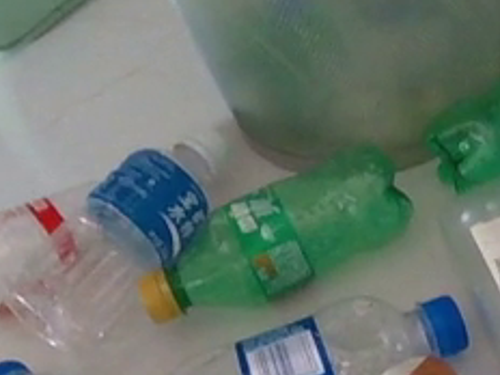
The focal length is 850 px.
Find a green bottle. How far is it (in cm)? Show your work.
Location: (296, 227)
Edges: (144, 305), (393, 181)
Size in pixels = sqrt((393 - 144)**2 + (305 - 181)**2) = 278 px
True size ~ 15.5 cm
Depth = focal length * true size / size in pixels = 850 * 15.5 / 278 = 47.4 cm
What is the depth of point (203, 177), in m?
0.54
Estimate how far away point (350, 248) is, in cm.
48.0
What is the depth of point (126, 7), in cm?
77.9
